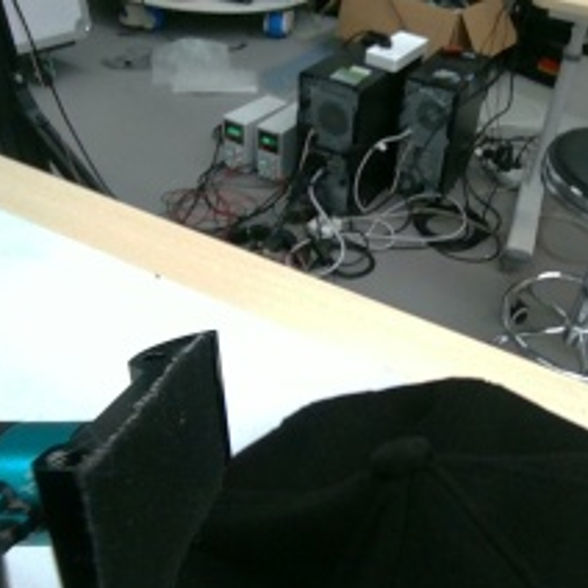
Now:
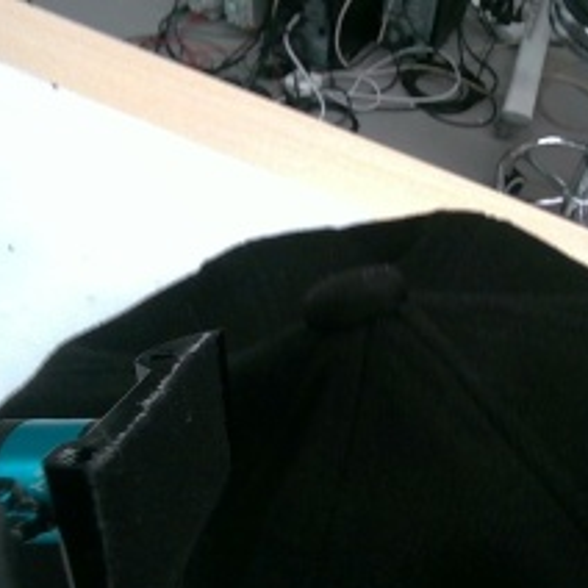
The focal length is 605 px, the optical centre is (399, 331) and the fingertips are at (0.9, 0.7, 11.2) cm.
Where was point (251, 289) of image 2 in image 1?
[321, 442]
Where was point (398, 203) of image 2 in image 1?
[417, 359]
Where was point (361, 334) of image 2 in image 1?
[406, 481]
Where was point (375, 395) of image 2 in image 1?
[412, 519]
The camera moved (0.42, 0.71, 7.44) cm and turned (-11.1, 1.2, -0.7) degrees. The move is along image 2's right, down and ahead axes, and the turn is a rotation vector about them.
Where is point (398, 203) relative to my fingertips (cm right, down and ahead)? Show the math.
In image 1: (417, 359)
Lens distortion: small
Corrected for the turn = (417, 359) rotated by (11.1, -1.2, 0.7) degrees = (405, 241)
Parallax in y = 241 - 203 = 38 px
Pixels from centre = 241 - 331 = -90 px
Depth = (focal length * move down - pixels from centre * move ahead) / parallax = (605 * 0.71 - (-90) * 7.44) / 38 = (429.55 - (-669.6)) / 38 = 1099.15 / 38 = 28.9 cm
Right of the camera = (x - centre x) * depth / focal length = (398 - 399) * 28.9 / 605 = 0.0 cm
Down from the camera = (y - centre y) * depth / focal length = (203 - 331) * 28.9 / 605 = -6.1 cm
Offset = (right, down, depth) - fingertips = (0.0, -6.1, 28.9) - (0.9, 0.7, 11.2) = (-0.9, -6.8, 17.7) cm
Would the fingertips close on that exact spot? no
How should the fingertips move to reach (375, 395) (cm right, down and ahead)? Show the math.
In image 1: (412, 519)
Lens distortion: small
Corrected for the turn = (412, 519) rotated by (11.1, -1.2, 0.7) degrees = (398, 396)
Parallax in x = 398 - 375 = 23 px
Pixels from centre = 398 - 399 = -1 px
Depth = (focal length * move right - pixels from centre * move ahead) / parallax = (605 * 0.42 - (-1) * 7.44) / 23 = (254.1 - (-7.44)) / 23 = 261.54 / 23 = 11.4 cm
Right of the camera = (x - centre x) * depth / focal length = (375 - 399) * 11.4 / 605 = -0.5 cm
Down from the camera = (y - centre y) * depth / focal length = (395 - 331) * 11.4 / 605 = 1.2 cm
Offset = (right, down, depth) - fingertips = (-0.5, 1.2, 11.4) - (0.9, 0.7, 11.2) = (-1.4, 0.5, 0.2) cm
Would the fingertips close on that exact spot? yes
